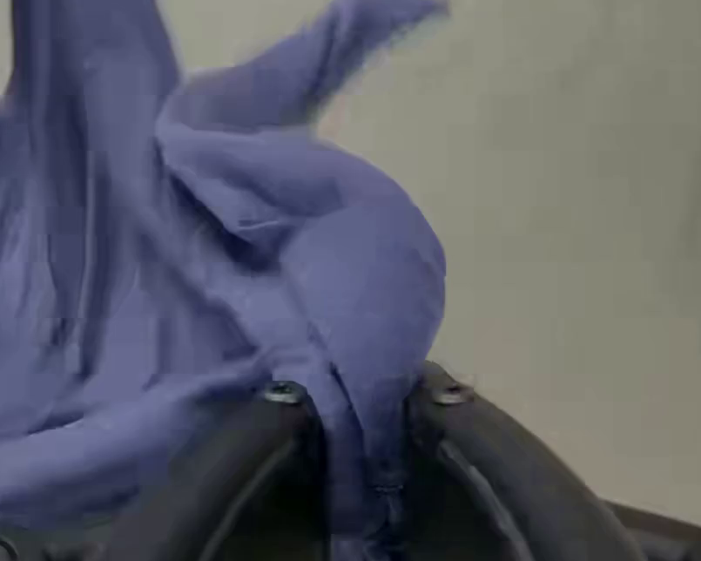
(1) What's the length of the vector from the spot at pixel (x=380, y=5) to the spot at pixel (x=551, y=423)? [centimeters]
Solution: 39.8 centimeters
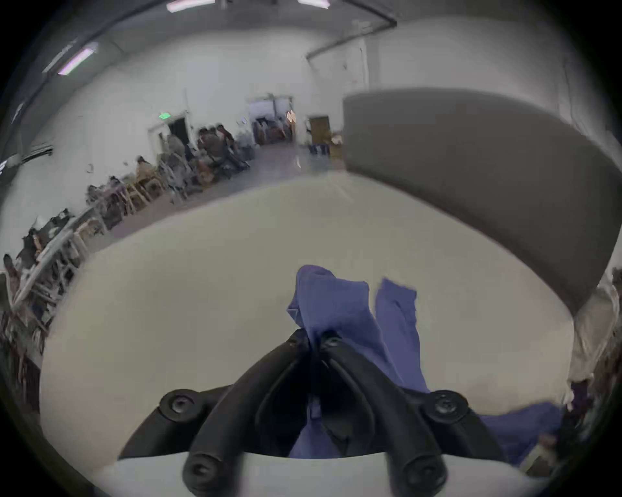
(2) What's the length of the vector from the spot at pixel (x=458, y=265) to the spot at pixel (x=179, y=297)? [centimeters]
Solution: 78.5 centimeters
